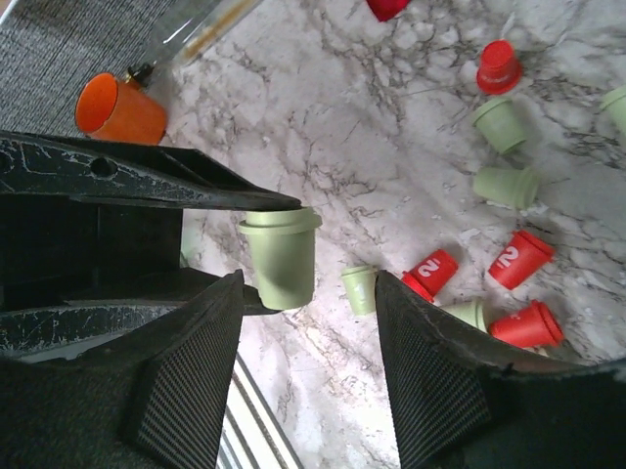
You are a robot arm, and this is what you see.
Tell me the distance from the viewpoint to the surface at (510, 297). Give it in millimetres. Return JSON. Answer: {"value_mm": 314}
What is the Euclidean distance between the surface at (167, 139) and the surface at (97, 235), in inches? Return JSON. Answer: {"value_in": 16.0}
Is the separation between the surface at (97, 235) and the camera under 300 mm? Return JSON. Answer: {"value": true}
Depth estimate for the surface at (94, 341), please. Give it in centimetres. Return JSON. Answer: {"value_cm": 16.0}
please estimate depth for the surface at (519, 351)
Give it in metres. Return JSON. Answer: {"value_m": 0.076}
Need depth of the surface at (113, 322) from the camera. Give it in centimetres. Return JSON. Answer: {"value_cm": 16.2}
